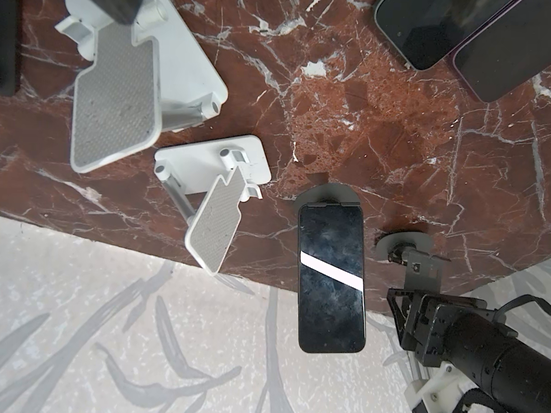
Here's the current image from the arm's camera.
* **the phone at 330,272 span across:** 7.0 centimeters
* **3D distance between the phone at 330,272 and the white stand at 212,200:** 14.7 centimeters
